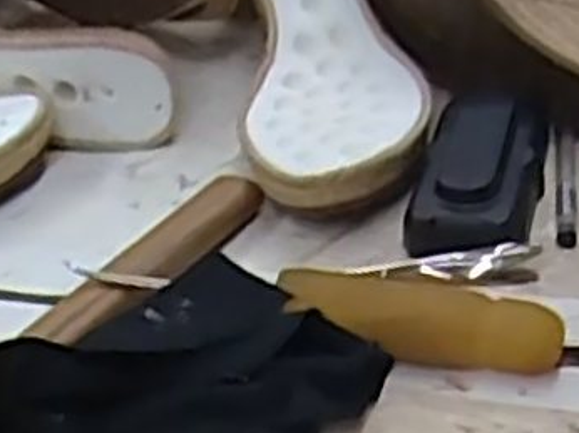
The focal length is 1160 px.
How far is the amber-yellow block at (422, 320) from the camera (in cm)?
41.5
